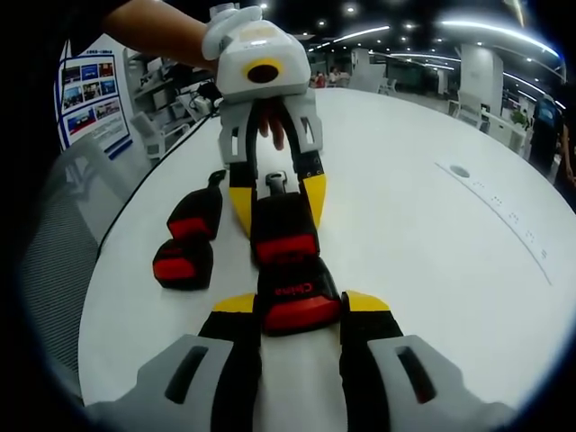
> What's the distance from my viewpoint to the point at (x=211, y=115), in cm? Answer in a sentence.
In camera coordinates, the point at (x=211, y=115) has a depth of 83.1 cm.
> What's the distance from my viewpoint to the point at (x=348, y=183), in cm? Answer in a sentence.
In camera coordinates, the point at (x=348, y=183) has a depth of 23.1 cm.
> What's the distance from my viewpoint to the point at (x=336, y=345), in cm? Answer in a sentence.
In camera coordinates, the point at (x=336, y=345) has a depth of 9.6 cm.
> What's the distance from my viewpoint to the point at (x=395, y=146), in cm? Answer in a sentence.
In camera coordinates, the point at (x=395, y=146) has a depth of 31.8 cm.
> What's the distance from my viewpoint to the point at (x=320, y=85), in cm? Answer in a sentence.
In camera coordinates, the point at (x=320, y=85) has a depth of 420.3 cm.
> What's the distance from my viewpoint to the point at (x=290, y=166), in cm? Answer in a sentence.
In camera coordinates, the point at (x=290, y=166) has a depth of 28.5 cm.
